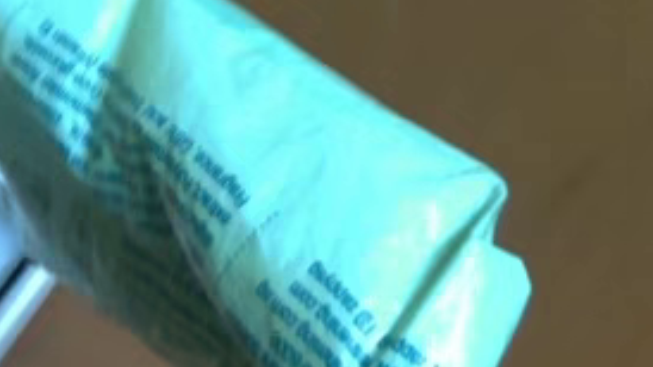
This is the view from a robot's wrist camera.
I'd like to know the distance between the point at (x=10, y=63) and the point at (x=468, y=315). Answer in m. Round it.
0.06 m.
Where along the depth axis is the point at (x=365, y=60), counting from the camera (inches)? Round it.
10 in.
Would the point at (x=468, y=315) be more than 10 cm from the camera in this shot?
No.
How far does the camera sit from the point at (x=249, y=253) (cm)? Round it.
8 cm.
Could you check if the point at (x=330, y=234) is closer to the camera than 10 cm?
Yes.
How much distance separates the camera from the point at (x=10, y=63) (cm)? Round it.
9 cm.
